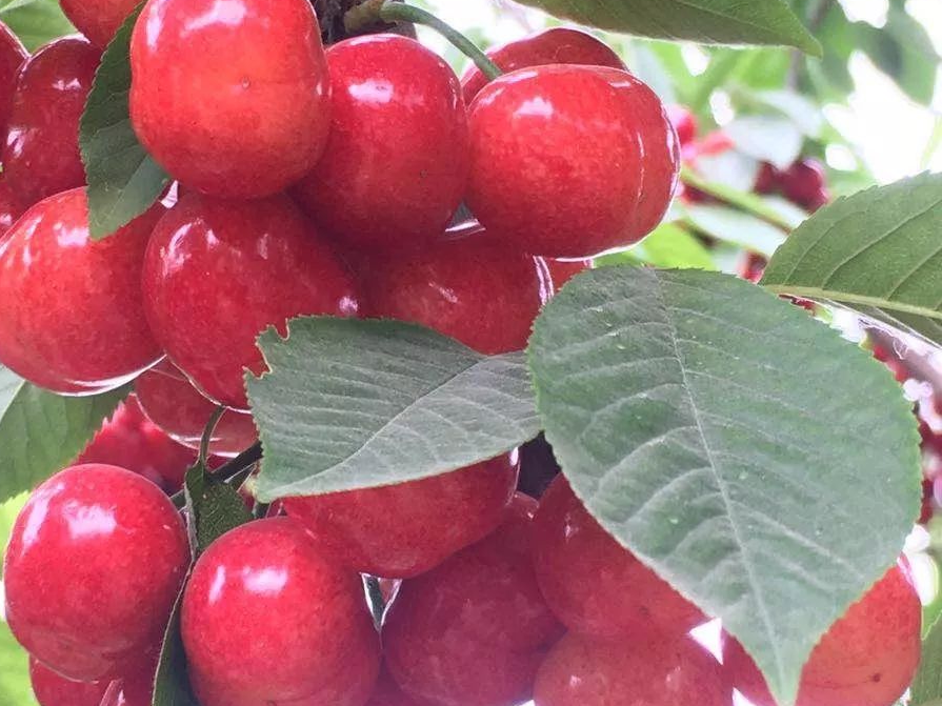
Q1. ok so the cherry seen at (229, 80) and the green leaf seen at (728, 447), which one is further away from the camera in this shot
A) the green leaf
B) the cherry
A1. B

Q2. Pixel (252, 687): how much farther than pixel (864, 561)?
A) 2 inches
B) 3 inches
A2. B

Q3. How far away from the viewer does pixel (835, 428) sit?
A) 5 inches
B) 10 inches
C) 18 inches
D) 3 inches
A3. B

